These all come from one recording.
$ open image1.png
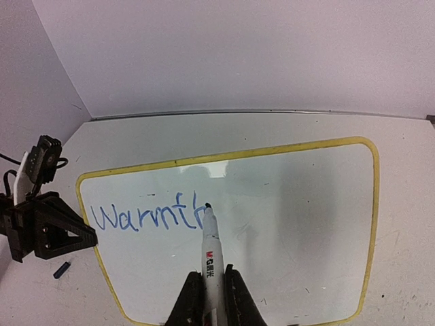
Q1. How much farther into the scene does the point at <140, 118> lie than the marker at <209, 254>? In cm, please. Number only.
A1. 60.1

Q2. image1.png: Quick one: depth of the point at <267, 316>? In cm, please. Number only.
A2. 21.3

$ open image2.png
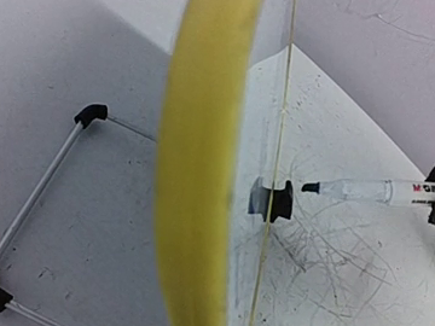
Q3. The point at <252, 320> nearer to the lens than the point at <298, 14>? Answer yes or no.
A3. yes

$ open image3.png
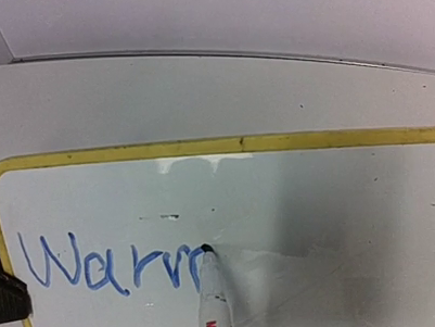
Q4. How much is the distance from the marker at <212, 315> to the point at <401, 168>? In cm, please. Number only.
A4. 8.3

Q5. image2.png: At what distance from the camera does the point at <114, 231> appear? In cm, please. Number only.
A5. 24.4

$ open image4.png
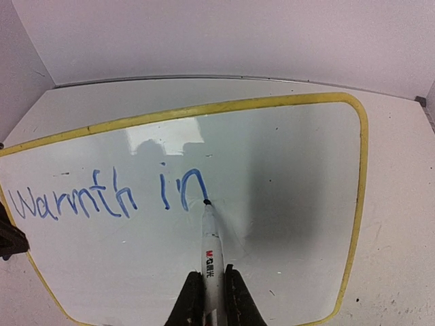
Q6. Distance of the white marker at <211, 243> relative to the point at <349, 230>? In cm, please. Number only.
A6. 11.1

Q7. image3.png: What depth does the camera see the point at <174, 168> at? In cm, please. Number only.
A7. 14.0

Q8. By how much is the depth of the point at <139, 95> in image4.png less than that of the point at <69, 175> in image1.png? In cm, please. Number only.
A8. 7.8

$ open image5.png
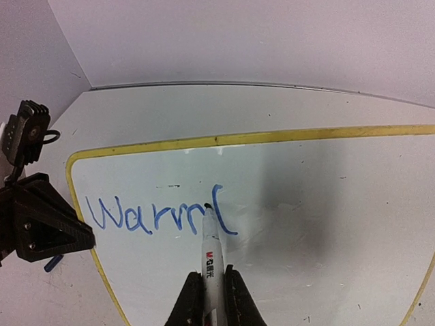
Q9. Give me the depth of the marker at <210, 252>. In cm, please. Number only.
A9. 10.5

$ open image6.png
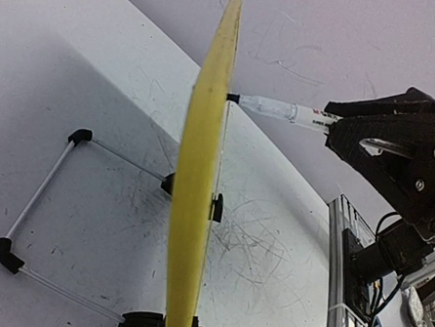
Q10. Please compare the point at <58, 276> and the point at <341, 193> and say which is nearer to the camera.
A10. point at <58, 276>

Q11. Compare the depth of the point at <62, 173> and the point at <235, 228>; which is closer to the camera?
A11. point at <62, 173>

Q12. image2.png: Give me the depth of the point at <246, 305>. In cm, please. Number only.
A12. 25.8

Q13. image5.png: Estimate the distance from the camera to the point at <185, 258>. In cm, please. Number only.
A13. 16.0

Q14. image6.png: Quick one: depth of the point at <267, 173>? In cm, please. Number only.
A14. 55.0

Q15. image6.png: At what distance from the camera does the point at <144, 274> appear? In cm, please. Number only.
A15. 25.9

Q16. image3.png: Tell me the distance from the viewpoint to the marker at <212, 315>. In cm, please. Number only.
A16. 10.7

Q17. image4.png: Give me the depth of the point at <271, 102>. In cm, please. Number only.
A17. 12.0

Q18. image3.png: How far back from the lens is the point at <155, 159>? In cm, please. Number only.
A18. 14.0

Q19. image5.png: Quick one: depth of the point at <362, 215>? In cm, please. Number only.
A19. 12.9

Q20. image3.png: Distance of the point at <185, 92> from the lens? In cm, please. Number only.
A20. 50.3

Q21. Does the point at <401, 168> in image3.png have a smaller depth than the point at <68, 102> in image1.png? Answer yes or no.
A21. yes

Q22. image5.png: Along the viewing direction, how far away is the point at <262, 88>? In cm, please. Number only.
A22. 49.7

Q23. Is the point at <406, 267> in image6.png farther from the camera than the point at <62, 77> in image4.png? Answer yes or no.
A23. no

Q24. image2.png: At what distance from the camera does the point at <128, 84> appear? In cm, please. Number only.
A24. 33.3

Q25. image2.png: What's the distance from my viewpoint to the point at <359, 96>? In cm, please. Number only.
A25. 59.3

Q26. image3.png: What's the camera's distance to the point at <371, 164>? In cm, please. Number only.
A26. 12.6

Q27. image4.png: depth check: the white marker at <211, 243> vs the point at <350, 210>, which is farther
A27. point at <350, 210>

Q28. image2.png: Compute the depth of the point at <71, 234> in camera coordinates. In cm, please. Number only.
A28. 22.7

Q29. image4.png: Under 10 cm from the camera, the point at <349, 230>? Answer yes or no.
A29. no

